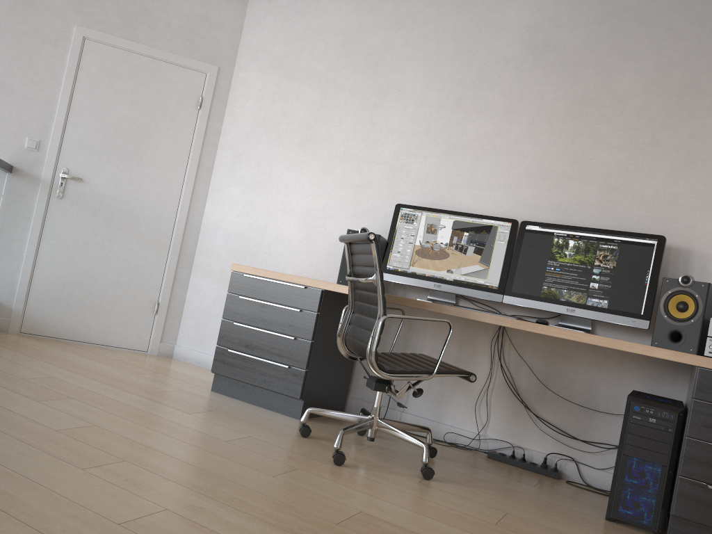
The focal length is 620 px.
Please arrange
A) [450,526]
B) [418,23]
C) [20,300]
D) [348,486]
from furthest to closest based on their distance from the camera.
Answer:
[20,300] → [418,23] → [348,486] → [450,526]

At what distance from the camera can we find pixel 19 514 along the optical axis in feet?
5.19

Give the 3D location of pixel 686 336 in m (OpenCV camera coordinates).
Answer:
(1.48, 0.31, 2.75)

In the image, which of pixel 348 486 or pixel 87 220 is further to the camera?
pixel 87 220

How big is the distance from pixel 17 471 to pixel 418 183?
2601 mm

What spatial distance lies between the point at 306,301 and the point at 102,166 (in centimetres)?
198

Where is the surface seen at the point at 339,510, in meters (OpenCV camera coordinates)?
(-0.05, 0.82, 2.07)

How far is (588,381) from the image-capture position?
3.17m

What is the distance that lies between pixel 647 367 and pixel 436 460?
115 centimetres

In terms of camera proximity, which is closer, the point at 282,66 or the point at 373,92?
the point at 373,92

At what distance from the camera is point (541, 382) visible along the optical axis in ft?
10.6

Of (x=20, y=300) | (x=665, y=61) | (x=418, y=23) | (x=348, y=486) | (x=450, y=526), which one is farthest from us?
(x=20, y=300)

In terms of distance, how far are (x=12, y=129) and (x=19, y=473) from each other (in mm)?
3013

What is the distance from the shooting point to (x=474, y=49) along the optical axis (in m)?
3.69

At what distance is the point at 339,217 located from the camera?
3.96 metres

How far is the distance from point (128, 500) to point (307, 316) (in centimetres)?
159

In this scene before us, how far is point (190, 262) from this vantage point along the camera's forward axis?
4.46 metres

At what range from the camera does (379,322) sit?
2588 mm

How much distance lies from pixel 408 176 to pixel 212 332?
175cm

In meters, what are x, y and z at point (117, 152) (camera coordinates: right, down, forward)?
(-1.66, -0.80, 4.30)

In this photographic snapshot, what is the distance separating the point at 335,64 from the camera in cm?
413

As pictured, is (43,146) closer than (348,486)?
No

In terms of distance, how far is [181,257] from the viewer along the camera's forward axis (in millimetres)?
4447
